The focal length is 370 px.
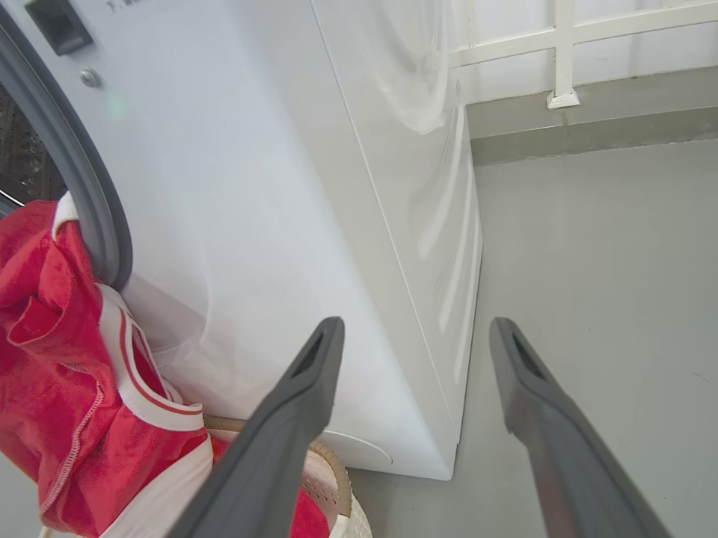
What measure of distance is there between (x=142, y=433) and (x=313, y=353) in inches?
12.42

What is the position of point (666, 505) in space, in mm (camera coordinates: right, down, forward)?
(312, 241, 313)

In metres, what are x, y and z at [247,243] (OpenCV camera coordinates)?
(-0.060, -0.013, 0.210)

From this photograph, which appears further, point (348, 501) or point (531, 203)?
point (531, 203)

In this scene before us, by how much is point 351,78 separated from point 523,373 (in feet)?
0.587

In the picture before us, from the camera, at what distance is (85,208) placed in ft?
0.848

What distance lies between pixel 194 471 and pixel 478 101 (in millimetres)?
1141

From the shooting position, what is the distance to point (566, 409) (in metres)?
0.066

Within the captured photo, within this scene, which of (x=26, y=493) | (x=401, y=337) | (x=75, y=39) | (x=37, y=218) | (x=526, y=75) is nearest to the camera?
(x=75, y=39)

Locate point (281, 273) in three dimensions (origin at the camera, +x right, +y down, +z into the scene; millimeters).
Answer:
(-44, 3, 219)

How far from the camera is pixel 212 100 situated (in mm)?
159

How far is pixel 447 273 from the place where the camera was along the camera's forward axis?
1.321 ft

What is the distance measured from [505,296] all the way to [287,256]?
494 millimetres

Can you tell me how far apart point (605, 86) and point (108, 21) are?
46.70 inches

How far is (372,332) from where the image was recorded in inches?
9.12

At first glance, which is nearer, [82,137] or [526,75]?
[82,137]

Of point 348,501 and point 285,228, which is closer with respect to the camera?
point 285,228

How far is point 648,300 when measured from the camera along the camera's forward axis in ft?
1.653

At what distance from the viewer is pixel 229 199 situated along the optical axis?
192 millimetres

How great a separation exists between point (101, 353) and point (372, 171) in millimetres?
250

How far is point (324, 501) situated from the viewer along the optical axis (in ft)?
1.296

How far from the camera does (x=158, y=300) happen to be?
0.319 meters

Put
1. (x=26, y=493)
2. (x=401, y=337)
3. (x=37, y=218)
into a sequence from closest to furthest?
(x=401, y=337) < (x=37, y=218) < (x=26, y=493)
